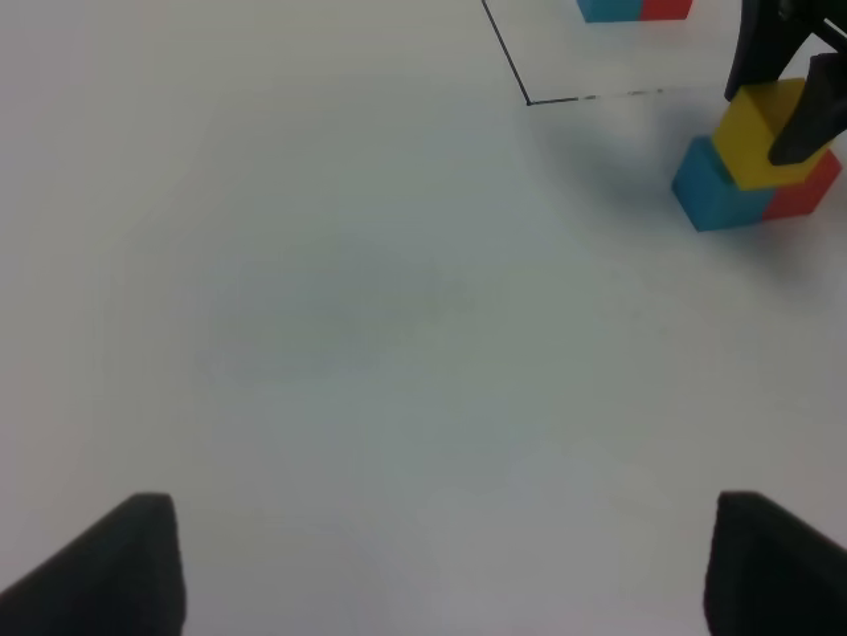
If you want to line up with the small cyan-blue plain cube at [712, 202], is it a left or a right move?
Right
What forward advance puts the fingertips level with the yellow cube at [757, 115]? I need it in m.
0.312 m
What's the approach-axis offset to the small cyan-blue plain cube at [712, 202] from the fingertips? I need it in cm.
34.0 cm
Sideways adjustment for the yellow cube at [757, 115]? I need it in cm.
Right by 16.2 cm
